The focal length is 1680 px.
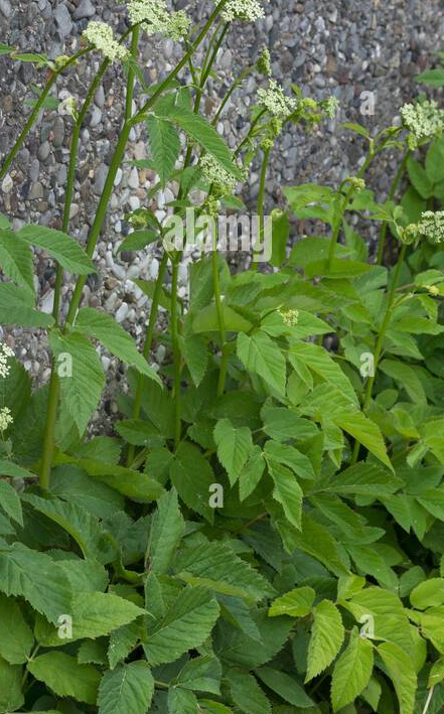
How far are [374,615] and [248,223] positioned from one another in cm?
104

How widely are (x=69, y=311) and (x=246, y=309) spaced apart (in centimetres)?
50

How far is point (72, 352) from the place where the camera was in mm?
2793

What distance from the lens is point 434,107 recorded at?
4.10 meters

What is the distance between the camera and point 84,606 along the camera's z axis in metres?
2.94

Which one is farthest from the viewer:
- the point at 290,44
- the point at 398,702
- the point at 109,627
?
the point at 290,44

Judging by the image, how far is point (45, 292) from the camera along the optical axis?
3448 millimetres

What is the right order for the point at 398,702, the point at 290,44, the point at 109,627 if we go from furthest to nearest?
the point at 290,44 > the point at 398,702 > the point at 109,627

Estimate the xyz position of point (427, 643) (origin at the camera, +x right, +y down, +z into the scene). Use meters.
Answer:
(0.43, 0.60, 3.55)

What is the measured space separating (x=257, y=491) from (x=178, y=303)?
1.74 ft

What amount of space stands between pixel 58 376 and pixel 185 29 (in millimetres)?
680

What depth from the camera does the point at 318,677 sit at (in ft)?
11.3

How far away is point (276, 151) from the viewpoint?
405 centimetres

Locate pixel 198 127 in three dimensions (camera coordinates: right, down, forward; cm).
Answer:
(-4, -39, 288)

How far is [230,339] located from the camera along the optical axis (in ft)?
11.3

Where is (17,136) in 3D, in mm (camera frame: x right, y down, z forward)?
(-410, -442, 3361)

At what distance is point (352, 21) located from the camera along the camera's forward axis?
168 inches

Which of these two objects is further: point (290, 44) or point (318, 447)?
point (290, 44)

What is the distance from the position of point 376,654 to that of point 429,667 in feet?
0.55

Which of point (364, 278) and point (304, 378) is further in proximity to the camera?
point (364, 278)

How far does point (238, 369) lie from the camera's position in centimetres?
355

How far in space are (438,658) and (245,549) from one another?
1.78 ft

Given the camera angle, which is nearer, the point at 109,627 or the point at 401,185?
the point at 109,627
